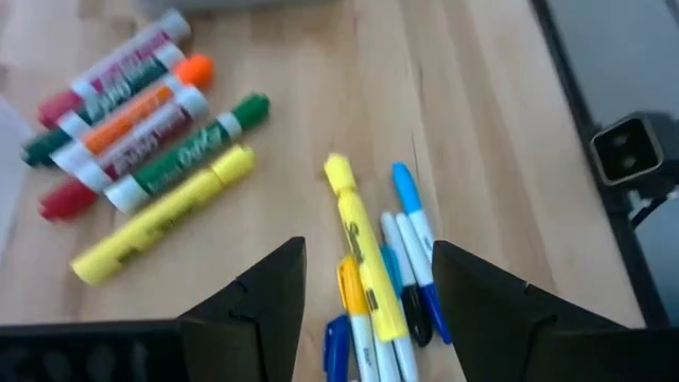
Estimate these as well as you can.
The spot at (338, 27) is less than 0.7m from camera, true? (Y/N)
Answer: Y
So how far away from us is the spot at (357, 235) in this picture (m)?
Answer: approximately 0.219m
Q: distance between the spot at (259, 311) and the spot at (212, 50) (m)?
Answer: approximately 0.262m
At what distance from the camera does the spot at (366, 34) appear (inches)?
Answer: approximately 11.7in
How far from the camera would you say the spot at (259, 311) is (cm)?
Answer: approximately 6.3cm
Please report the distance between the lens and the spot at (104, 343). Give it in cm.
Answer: approximately 3.5cm
